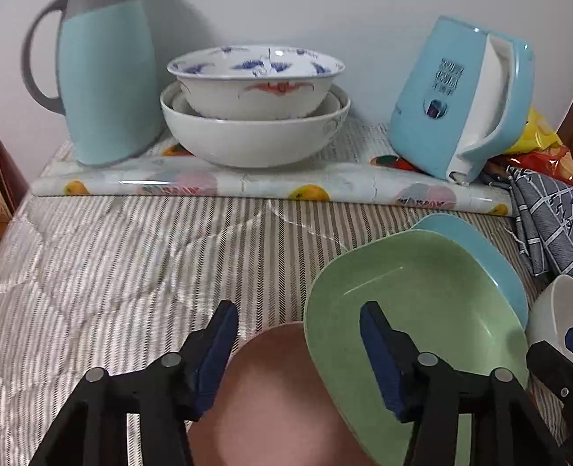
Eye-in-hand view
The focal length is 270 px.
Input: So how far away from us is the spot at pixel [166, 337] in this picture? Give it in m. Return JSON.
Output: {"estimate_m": 0.165}
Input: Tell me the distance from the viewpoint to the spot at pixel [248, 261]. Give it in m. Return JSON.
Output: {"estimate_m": 0.209}
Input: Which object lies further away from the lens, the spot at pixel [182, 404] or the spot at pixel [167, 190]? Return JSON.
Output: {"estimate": "spot at pixel [167, 190]"}
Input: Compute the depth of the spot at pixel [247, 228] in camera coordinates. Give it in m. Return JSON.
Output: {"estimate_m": 0.228}
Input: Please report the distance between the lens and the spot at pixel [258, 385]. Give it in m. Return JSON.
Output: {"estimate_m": 0.144}
